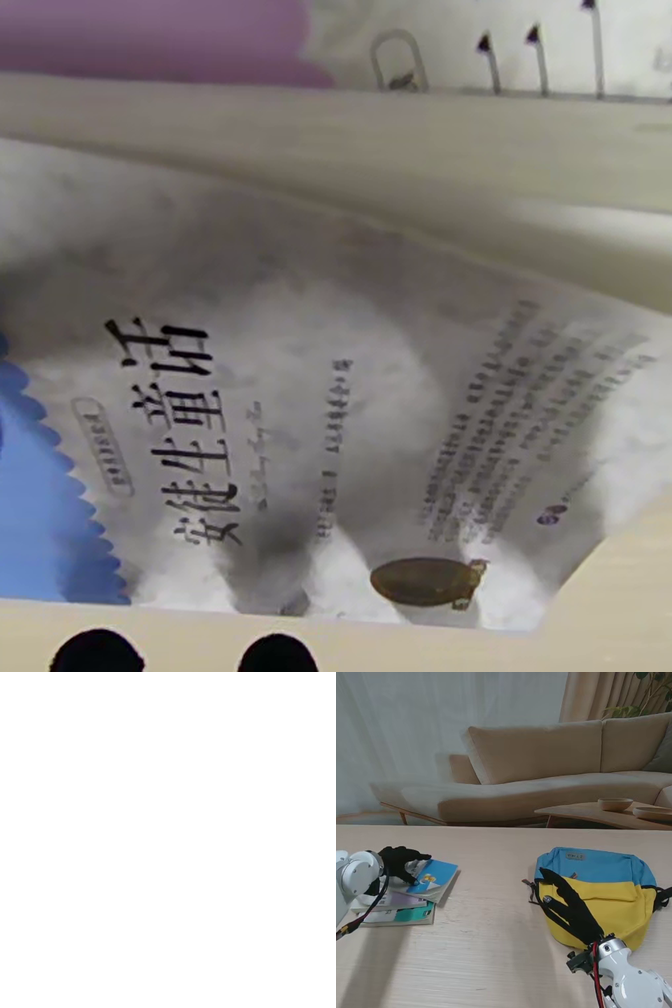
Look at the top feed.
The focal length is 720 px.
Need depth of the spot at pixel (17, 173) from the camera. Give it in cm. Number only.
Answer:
9.0
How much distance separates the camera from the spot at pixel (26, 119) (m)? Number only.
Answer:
0.087
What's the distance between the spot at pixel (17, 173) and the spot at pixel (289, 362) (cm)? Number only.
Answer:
4.5
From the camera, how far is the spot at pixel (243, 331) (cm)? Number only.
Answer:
11.0
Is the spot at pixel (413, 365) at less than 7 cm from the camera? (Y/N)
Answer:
N
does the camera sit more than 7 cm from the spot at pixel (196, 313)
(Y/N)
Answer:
Y
